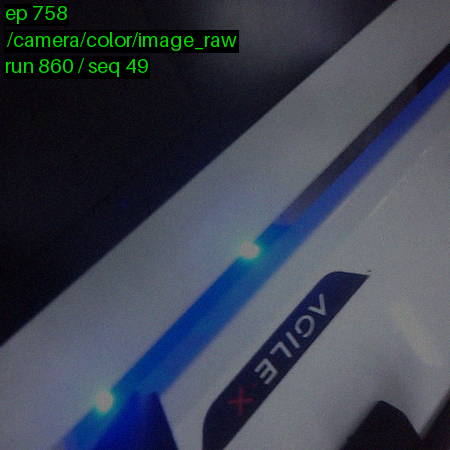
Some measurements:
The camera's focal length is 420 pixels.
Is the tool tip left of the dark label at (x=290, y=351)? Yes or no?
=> yes
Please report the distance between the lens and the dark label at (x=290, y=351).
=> 24.8 cm
